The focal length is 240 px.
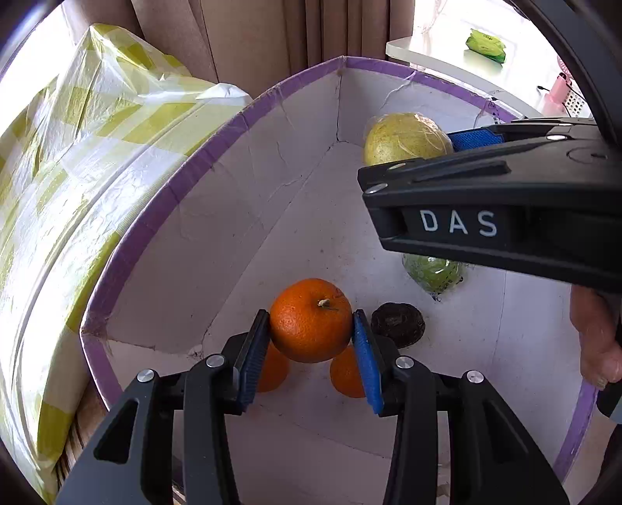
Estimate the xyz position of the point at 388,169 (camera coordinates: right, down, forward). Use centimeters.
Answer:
(3.3, -3.9, 9.6)

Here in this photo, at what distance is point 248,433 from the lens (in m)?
0.137

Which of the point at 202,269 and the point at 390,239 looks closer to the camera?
the point at 390,239

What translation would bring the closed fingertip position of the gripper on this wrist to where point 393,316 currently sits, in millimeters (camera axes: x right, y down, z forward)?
(58, 7, 31)

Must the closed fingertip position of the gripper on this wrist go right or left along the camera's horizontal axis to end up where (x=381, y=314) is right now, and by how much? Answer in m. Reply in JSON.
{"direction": "right", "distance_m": 0.050}

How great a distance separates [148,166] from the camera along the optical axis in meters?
0.112

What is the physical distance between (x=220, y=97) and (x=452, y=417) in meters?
0.243

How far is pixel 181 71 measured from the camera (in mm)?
204

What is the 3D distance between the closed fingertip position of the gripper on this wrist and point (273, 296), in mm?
67

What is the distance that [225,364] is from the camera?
2.85 inches

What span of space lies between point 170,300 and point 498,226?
0.501ft

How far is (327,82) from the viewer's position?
180mm

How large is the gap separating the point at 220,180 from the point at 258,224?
6.7cm

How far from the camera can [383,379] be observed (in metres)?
0.068

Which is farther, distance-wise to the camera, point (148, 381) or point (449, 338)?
point (449, 338)

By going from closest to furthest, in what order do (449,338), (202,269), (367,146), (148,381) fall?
(148,381) → (367,146) → (202,269) → (449,338)

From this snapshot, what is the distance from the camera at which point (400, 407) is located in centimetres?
6.0

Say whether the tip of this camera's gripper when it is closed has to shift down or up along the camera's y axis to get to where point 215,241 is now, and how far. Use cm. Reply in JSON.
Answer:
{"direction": "up", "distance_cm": 4.6}

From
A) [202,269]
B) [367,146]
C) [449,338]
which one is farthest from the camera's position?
[449,338]

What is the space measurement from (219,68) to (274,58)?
0.218m

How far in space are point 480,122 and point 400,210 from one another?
22.5 cm

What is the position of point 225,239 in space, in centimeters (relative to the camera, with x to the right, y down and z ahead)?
(-6.1, -1.3, 15.9)

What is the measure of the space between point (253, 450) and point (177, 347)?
95mm

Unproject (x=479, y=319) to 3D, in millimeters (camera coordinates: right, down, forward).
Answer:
(148, 55, 171)

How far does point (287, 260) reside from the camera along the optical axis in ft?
0.668

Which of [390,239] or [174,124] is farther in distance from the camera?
[174,124]

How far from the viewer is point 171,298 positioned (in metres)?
0.124
